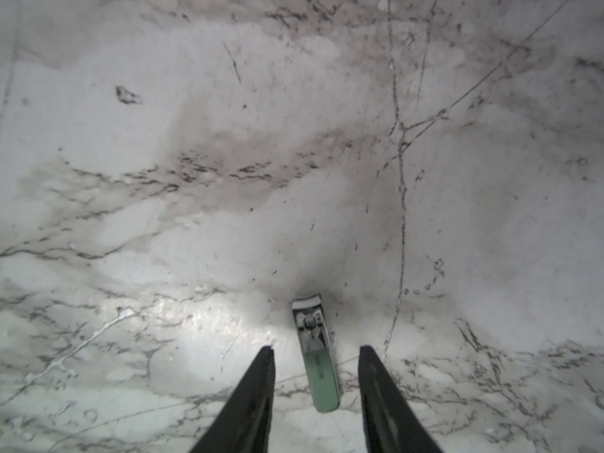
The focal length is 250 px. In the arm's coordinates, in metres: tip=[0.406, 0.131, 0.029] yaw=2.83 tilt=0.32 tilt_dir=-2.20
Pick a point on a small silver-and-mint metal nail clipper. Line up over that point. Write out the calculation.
Small silver-and-mint metal nail clipper: at (315, 355)
Where the gripper would land: (318, 348)
Error right in the image ~ 0.000 m
Error up in the image ~ -0.002 m
Image right, in the arm's axes = (cos(yaw), sin(yaw)) = (cos(2.83), sin(2.83)) = (-0.952, 0.307)
Image up, in the arm's axes = (-sin(yaw), cos(yaw)) = (-0.307, -0.952)
Move = error right * image right + error up * image up = 0.000 * (-0.952, 0.307) + (-0.002) * (-0.307, -0.952) = (0.001, 0.002) m
New position = tip + move = (0.406, 0.131) + (0.001, 0.002) = (0.407, 0.133) m
Length of the move = sqrt(0.001**2 + 0.002**2) = 0.002 m
Lined up before the move (within 0.02 m)? 0.002 < 0.02, so yes
